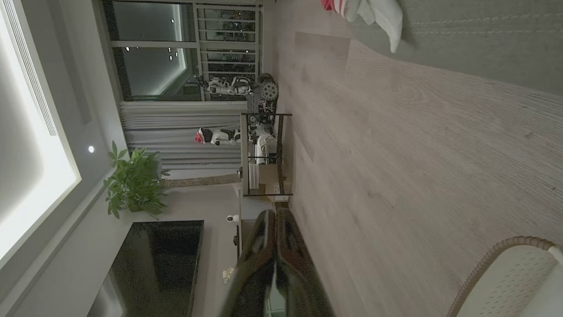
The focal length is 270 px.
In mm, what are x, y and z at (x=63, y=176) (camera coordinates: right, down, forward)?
(-2550, 212, 3122)

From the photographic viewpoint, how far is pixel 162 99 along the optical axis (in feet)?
12.915

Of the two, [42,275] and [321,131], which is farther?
[42,275]

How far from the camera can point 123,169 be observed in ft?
11.945

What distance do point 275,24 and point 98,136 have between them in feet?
9.042

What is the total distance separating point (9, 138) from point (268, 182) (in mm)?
2485

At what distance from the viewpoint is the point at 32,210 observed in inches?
104.07

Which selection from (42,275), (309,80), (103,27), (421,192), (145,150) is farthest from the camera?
(145,150)

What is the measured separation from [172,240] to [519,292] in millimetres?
2729

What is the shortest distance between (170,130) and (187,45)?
1156 millimetres

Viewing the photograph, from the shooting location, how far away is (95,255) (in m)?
2.549

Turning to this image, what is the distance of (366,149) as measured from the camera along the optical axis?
3.593 ft

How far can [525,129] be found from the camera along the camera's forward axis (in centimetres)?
48.3

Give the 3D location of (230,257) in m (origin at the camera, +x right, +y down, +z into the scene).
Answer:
(-0.470, 0.913, 2.488)

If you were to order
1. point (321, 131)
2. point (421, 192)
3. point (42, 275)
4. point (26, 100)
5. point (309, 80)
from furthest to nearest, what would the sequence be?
point (26, 100)
point (42, 275)
point (309, 80)
point (321, 131)
point (421, 192)

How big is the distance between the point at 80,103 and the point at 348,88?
3520 millimetres

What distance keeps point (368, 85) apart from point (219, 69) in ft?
10.413

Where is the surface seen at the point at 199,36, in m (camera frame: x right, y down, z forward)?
(-1.064, -1.588, 3.652)

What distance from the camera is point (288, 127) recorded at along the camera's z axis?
8.910 ft

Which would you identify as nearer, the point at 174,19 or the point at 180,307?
the point at 180,307

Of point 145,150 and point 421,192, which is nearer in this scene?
point 421,192

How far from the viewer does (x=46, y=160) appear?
2926 mm

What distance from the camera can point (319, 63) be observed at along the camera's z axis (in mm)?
1684
